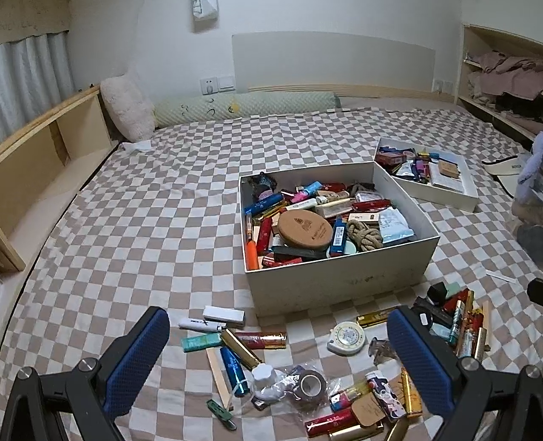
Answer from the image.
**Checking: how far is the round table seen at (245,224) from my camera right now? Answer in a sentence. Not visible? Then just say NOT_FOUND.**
NOT_FOUND

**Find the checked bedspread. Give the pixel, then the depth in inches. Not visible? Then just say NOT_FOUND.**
(117,240), 21.4 inches

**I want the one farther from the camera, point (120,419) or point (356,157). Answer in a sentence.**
Point (356,157) is the more distant one.

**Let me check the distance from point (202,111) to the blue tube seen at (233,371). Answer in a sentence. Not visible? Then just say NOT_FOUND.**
I get 44.1 inches.

